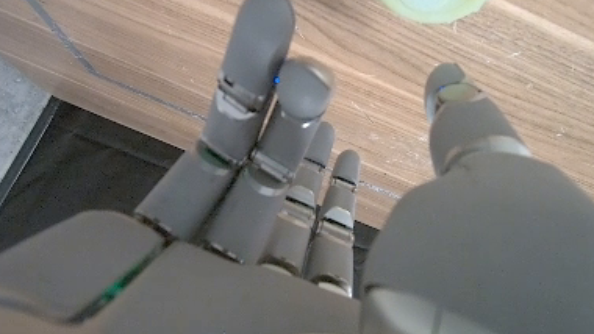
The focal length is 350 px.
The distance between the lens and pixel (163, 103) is 52.7 cm.
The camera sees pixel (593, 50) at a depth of 18.5 cm.
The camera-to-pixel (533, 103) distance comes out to 23.7 cm.
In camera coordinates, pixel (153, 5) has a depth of 30.7 cm.
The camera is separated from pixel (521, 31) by 19.3 cm.
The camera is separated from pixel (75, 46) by 45.4 cm.
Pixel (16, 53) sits 57.4 cm from the camera.
